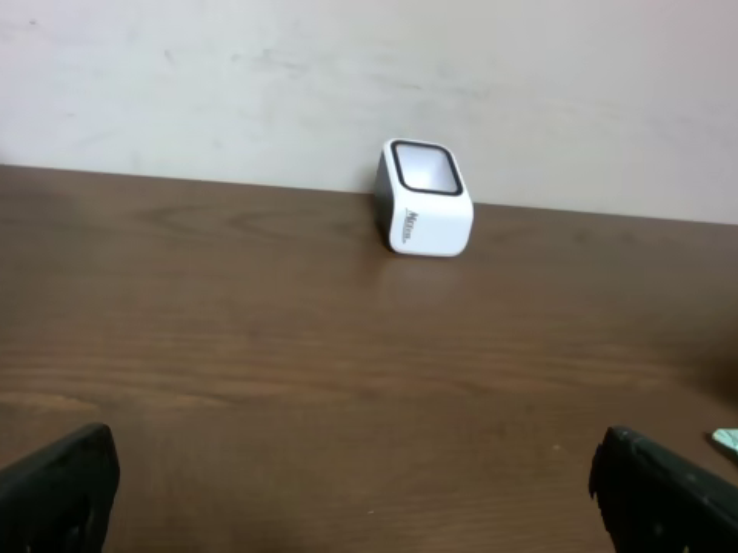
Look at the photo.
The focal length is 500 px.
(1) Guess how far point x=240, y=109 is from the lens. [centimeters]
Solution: 54.8
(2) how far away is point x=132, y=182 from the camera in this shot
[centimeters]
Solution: 54.3
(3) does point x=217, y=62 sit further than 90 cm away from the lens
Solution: No
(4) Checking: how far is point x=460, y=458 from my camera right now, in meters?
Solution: 0.317
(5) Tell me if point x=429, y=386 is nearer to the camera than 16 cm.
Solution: No
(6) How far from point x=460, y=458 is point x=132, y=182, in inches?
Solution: 17.7
